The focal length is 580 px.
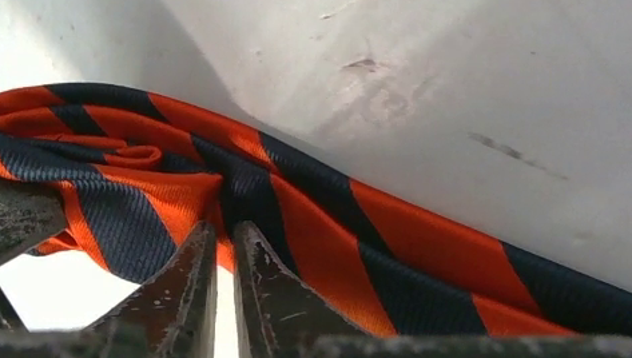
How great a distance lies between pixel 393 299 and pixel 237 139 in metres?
0.05

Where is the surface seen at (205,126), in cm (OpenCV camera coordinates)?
(-2.8, -1.3, 14.3)

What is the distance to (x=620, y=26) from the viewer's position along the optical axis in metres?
0.09

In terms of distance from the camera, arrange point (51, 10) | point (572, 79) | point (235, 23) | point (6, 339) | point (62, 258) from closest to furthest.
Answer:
point (6, 339) → point (572, 79) → point (235, 23) → point (51, 10) → point (62, 258)

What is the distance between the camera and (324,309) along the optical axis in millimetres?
90

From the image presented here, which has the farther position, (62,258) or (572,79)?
(62,258)

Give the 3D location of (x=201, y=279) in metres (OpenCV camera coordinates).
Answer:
(-0.022, 0.020, 0.110)

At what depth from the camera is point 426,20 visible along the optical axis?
0.11m

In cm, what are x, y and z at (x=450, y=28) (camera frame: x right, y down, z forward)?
(2.4, -2.7, 10.8)

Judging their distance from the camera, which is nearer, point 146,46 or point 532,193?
point 532,193

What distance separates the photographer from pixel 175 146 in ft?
0.47

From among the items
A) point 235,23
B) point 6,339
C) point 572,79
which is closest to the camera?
point 6,339

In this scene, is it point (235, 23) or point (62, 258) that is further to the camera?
point (62, 258)

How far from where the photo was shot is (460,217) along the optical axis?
0.12 m

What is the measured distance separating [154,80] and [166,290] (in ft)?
0.26

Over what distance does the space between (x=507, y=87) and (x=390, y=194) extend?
34 millimetres

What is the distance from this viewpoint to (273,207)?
0.14m

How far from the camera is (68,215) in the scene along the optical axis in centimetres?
14.3

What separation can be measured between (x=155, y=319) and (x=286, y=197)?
2.13 inches

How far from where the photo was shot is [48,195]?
0.14 m

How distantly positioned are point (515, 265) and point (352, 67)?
0.05 meters

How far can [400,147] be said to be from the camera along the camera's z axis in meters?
0.12
